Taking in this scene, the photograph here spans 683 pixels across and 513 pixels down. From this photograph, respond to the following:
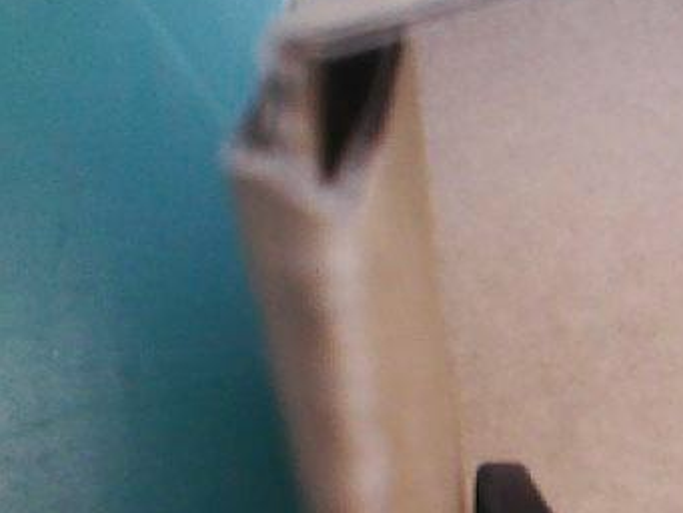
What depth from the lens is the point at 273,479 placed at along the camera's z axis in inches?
7.06

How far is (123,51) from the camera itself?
0.174m

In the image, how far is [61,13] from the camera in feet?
0.570

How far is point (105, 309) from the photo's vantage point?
17.8 centimetres

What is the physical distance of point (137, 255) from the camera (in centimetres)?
17.7

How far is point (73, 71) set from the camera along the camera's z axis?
17.4 centimetres
